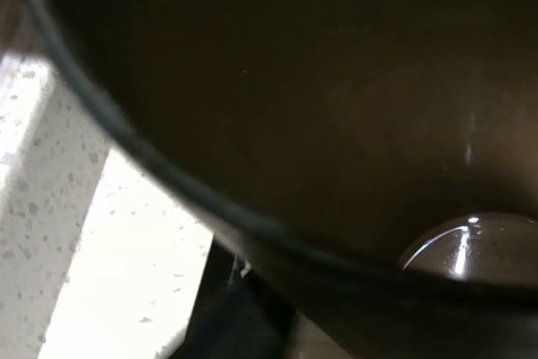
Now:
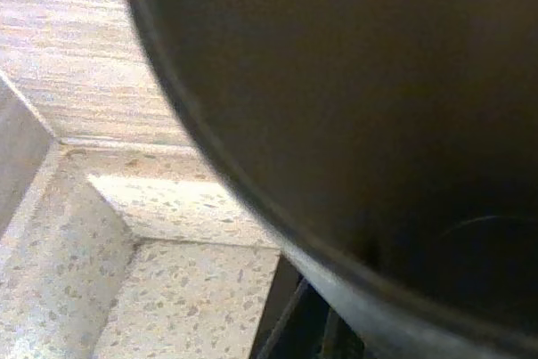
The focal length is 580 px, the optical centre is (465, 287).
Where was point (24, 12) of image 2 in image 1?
out of view
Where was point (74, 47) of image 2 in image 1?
out of view
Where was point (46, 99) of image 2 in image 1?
out of view
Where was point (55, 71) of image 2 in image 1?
out of view
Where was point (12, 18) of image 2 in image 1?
out of view
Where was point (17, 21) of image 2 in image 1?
out of view
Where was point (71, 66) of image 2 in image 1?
out of view
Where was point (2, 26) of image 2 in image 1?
out of view
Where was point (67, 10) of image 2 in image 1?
out of view
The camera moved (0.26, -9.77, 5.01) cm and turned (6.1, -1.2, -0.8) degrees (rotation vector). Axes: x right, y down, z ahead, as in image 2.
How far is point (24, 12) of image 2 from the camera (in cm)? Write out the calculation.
Match in image 1: out of view, so can't triangulate
Depth by eye ≈ 18.1 cm
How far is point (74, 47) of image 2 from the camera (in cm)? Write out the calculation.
Match in image 1: out of view, so can't triangulate
Depth by eye ≈ 19.2 cm
